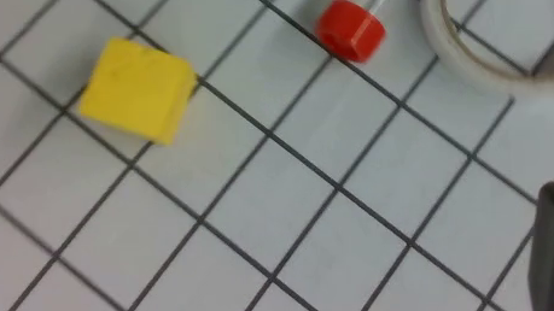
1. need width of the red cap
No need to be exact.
Just about 3 centimeters.
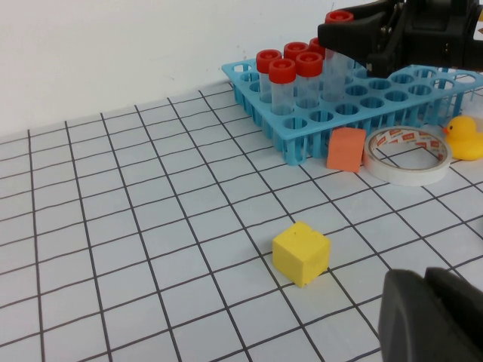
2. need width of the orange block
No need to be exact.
Just about 4 centimeters.
